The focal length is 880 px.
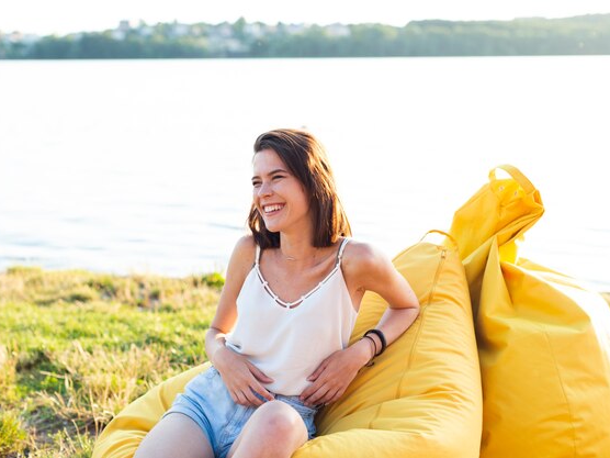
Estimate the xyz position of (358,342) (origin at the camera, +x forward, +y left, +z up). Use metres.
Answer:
(3.04, -0.18, -0.39)

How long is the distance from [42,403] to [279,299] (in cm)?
201

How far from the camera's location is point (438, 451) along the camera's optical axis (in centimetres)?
273

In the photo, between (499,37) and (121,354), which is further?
(499,37)

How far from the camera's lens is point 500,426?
313 centimetres

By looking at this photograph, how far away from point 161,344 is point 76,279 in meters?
2.82

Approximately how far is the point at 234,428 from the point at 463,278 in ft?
3.77

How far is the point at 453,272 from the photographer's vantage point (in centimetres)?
344

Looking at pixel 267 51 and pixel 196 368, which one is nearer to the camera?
pixel 196 368

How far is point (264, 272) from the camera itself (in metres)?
3.07

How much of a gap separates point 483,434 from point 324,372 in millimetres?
691

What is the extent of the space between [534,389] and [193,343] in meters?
2.74

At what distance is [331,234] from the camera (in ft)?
9.90

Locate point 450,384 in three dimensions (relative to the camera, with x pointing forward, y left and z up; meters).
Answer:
(3.02, -0.50, -0.53)

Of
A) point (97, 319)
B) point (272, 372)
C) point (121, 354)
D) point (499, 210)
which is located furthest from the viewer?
point (97, 319)

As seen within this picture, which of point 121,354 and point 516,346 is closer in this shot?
point 516,346

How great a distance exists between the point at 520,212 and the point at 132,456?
1.75 m

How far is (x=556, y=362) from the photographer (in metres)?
3.13

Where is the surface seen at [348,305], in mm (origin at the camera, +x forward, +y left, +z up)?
(2974, -146, -259)

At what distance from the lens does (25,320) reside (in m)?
6.03

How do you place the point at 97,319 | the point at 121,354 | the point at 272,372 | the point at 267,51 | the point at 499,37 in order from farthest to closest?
the point at 267,51
the point at 499,37
the point at 97,319
the point at 121,354
the point at 272,372

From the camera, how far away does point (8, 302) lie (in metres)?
7.00

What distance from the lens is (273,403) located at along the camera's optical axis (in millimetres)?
2556
